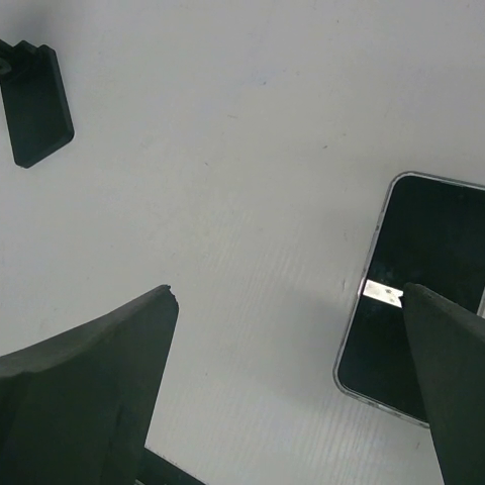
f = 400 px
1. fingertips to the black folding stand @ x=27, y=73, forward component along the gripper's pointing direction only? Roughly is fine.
306 millimeters
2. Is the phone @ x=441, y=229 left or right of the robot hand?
right
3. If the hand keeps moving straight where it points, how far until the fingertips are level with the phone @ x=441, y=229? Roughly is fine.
83 millimeters
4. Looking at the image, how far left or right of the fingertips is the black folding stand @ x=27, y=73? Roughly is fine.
left by 268 millimeters
